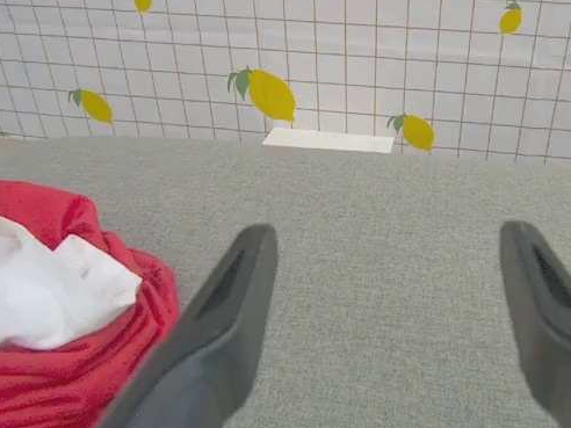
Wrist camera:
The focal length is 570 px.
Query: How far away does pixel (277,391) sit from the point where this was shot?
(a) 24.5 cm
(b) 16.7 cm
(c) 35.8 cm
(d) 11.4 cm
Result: a
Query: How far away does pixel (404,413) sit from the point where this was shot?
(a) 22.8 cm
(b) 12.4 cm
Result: a
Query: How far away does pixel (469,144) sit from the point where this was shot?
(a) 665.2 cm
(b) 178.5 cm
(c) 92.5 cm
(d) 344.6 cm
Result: c
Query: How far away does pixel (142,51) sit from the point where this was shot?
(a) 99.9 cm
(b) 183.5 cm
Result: a
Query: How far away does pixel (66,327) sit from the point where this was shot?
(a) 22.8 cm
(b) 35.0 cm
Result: a
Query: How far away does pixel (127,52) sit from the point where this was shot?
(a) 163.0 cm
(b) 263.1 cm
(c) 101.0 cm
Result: c
